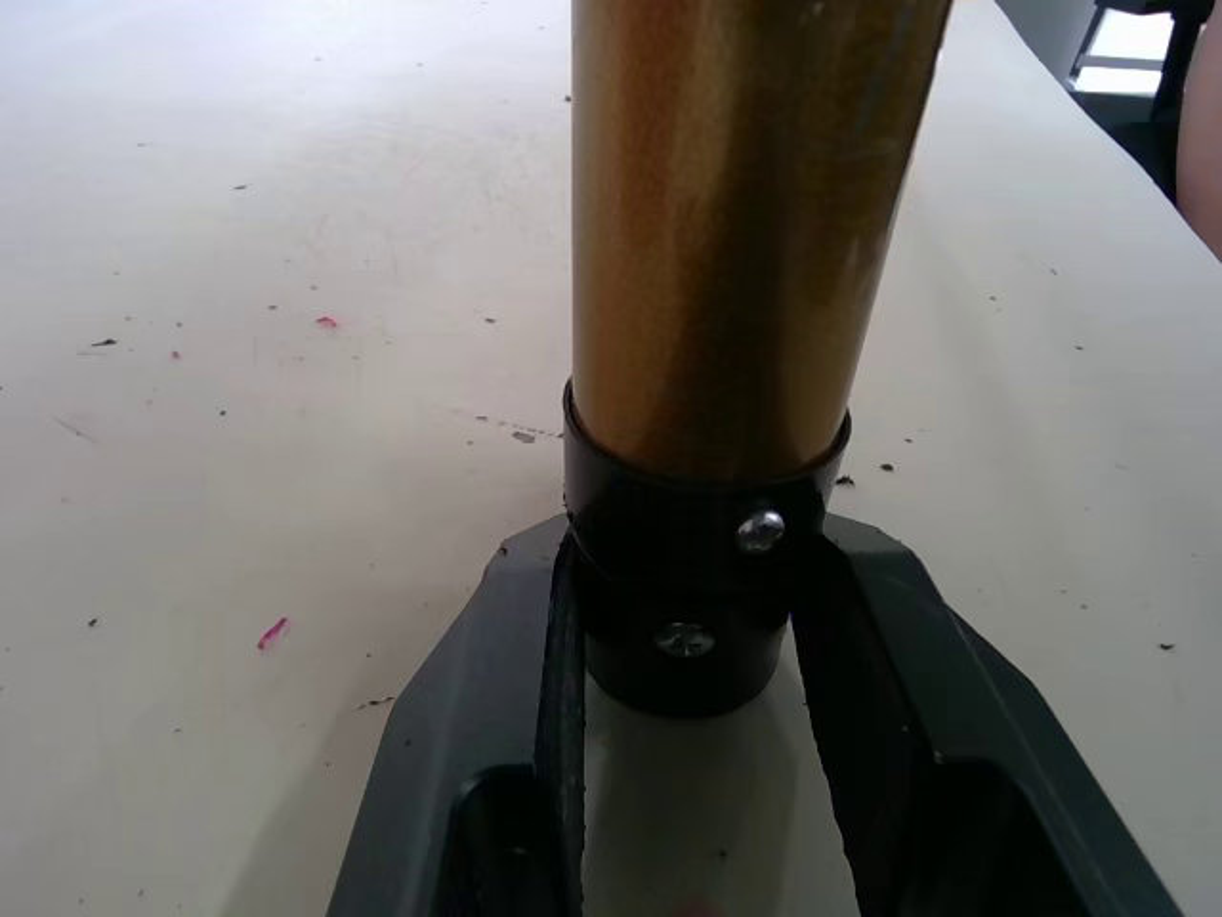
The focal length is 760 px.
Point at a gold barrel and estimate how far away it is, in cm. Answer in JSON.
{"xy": [739, 220], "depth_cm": 5.7}
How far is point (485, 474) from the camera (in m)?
0.129
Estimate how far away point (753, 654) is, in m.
0.089
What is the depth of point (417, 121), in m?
0.241
